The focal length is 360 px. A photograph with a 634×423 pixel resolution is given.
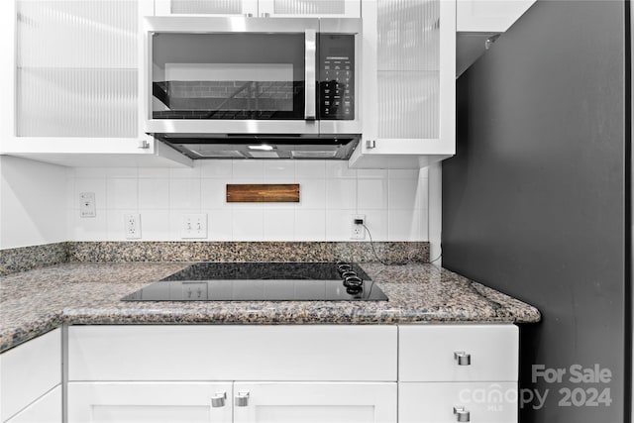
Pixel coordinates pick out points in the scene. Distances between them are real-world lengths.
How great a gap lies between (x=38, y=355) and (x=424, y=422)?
0.97 m

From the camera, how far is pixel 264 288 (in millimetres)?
1146

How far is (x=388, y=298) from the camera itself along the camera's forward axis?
3.35ft

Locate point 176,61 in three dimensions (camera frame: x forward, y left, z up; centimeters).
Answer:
(121, 47, 50)

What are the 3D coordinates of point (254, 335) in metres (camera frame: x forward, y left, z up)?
(0.95, 0.17, -0.33)

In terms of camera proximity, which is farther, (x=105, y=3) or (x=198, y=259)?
(x=198, y=259)

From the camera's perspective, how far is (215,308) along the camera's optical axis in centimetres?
94

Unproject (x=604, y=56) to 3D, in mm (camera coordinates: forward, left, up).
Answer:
(718, -573, 308)

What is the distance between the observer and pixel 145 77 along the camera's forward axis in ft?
3.96

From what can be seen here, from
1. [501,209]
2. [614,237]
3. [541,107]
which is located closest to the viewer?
[614,237]

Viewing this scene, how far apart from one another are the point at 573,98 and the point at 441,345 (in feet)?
2.20

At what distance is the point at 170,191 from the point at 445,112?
1.23 meters

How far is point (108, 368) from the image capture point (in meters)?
0.95

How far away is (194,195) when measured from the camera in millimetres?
1688

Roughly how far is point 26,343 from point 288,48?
1.10 meters

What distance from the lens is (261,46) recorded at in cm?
122

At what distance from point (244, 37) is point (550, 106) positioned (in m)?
0.95

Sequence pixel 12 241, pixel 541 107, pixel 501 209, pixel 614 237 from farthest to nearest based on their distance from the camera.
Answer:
pixel 12 241, pixel 501 209, pixel 541 107, pixel 614 237

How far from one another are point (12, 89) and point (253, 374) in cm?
130

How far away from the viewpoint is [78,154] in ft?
4.30

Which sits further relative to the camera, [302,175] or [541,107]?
[302,175]

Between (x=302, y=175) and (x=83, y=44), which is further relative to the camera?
(x=302, y=175)

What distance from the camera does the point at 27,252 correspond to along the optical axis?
1460mm
